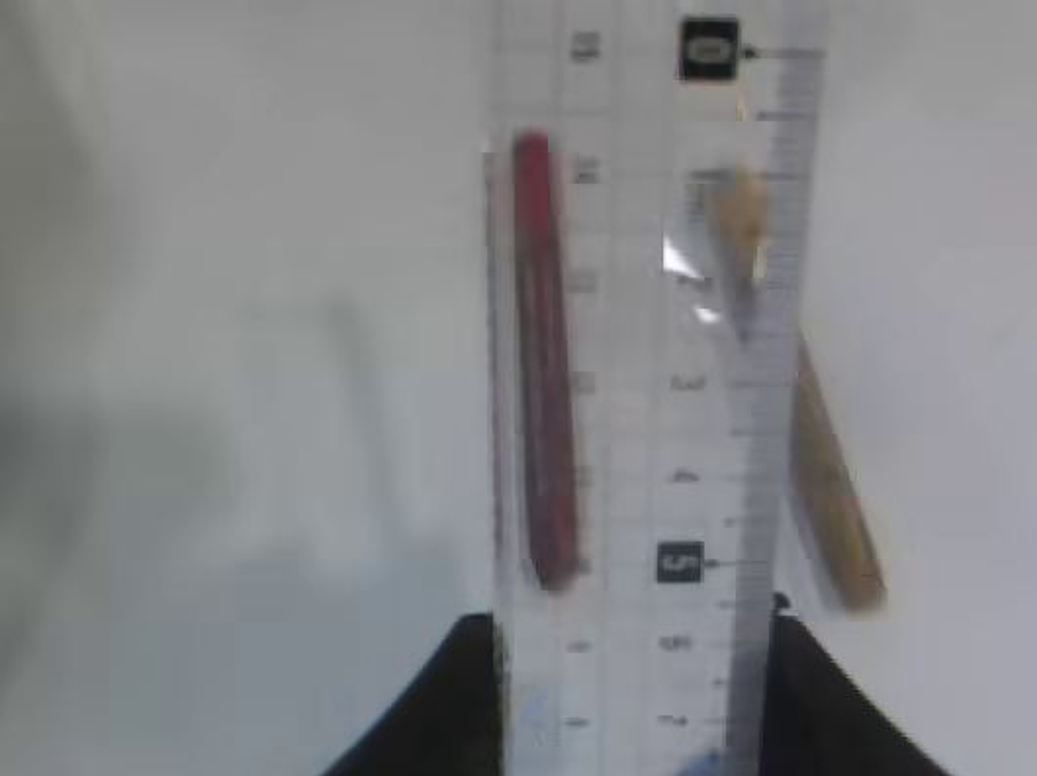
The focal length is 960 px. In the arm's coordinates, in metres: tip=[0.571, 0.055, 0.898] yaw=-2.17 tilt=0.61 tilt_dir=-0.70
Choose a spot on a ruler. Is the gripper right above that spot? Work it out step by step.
Ruler: at (650, 388)
Where the gripper would land: (630, 685)
Error right in the picture ~ -0.001 m
Error up in the picture ~ 0.031 m
Picture right, in the arm's axes = (cos(yaw), sin(yaw)) = (cos(-2.17), sin(-2.17)) = (-0.564, -0.826)
Picture up, in the arm's axes = (-sin(yaw), cos(yaw)) = (0.826, -0.564)
Move = error right * picture right + error up * picture up = -0.001 * (-0.564, -0.826) + 0.031 * (0.826, -0.564) = (0.026, -0.017) m
New position = tip + move = (0.571, 0.055) + (0.026, -0.017) = (0.597, 0.038) m
Length of the move = sqrt(0.026**2 + (-0.017)**2) = 0.031 m
Lined up (within 0.02 m)? 0.031 >= 0.02, so no
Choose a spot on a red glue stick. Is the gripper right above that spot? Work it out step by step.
Red glue stick: at (542, 388)
Where the gripper would land: (630, 685)
Error right in the picture ~ -0.012 m
Error up in the picture ~ 0.032 m
Picture right, in the arm's axes = (cos(yaw), sin(yaw)) = (cos(-2.17), sin(-2.17)) = (-0.564, -0.826)
Picture up, in the arm's axes = (-sin(yaw), cos(yaw)) = (0.826, -0.564)
Move = error right * picture right + error up * picture up = -0.012 * (-0.564, -0.826) + 0.032 * (0.826, -0.564) = (0.033, -0.008) m
New position = tip + move = (0.571, 0.055) + (0.033, -0.008) = (0.604, 0.047) m
Length of the move = sqrt(0.033**2 + (-0.008)**2) = 0.034 m
Lined up (within 0.02 m)? 0.034 >= 0.02, so no
